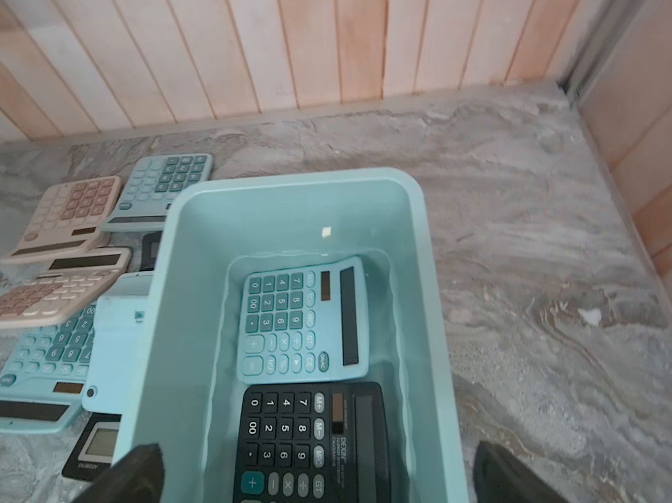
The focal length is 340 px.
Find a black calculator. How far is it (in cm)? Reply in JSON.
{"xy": [311, 491], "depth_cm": 29.9}
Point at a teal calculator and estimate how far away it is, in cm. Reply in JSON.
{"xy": [31, 402], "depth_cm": 36.3}
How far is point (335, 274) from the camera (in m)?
0.37
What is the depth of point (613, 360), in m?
0.34
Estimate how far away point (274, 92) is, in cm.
53.3
